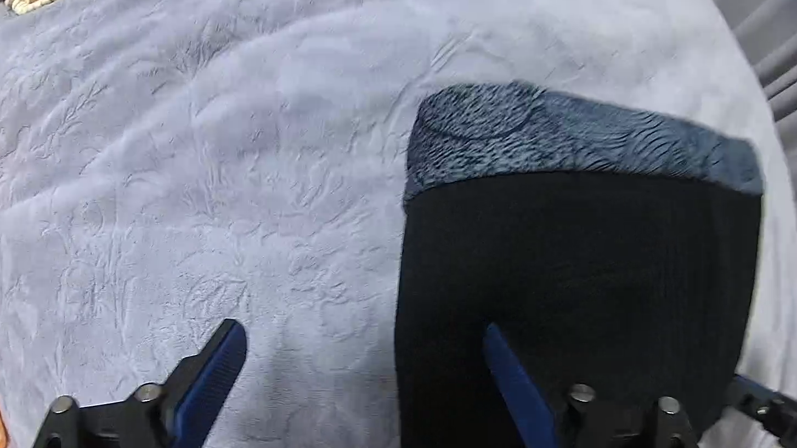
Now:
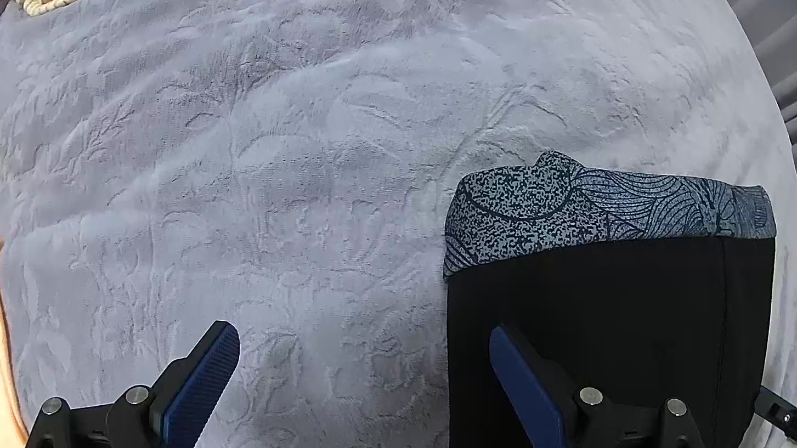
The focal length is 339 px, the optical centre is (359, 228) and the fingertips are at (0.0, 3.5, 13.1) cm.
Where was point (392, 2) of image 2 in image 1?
out of view
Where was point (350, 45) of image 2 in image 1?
[303, 14]
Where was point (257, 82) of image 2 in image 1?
[217, 51]
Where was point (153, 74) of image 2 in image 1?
[125, 52]
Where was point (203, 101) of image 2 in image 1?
[168, 71]
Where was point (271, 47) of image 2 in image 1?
[231, 20]
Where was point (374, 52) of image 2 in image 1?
[324, 17]
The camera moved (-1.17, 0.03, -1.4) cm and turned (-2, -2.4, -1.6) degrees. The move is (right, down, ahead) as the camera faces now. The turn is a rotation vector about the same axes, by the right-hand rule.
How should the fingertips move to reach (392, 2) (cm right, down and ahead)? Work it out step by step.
Match in image 1: out of view, so can't triangulate
Estimated depth ≈ 17.9 cm
Right of the camera ≈ 2.1 cm
Down from the camera ≈ -14.3 cm
From the fingertips = (right, down, depth) − fingertips = (2.1, -14.3, 17.9) − (0.0, 3.5, 13.1) = (2.1, -17.8, 4.8) cm
Is that point where the fingertips would close? no
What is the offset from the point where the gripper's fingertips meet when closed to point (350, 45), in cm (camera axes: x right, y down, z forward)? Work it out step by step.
Match in image 1: (303, 14)
Lens distortion: too large to triangulate
Estimated depth ≈ 17.3 cm
Right of the camera ≈ -0.5 cm
Down from the camera ≈ -10.5 cm
From the fingertips = (right, down, depth) − fingertips = (-0.5, -10.5, 17.3) − (0.0, 3.5, 13.1) = (-0.5, -14.0, 4.2) cm
Is that point where the fingertips would close? no
